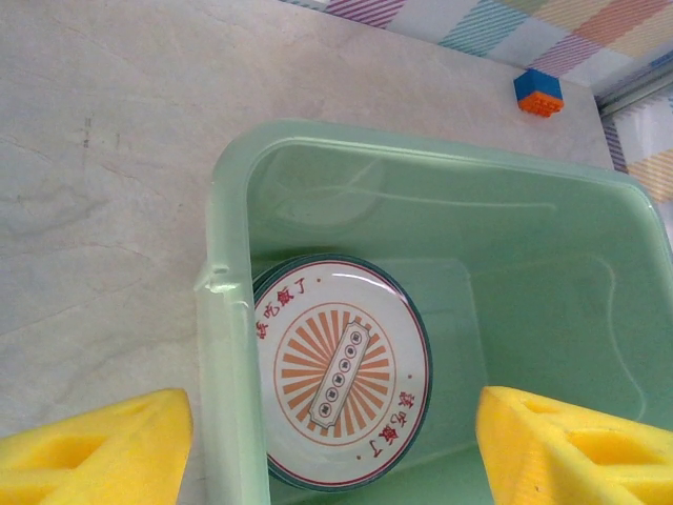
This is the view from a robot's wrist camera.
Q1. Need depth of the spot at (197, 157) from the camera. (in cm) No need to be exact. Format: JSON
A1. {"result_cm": 36}

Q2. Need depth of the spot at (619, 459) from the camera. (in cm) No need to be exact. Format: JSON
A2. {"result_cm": 7}

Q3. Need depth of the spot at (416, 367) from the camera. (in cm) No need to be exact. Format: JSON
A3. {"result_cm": 36}

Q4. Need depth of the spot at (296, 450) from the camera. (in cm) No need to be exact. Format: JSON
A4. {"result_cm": 30}

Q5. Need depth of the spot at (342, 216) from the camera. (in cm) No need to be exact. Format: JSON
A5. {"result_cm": 29}

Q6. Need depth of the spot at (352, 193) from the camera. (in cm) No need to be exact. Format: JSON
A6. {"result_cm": 25}

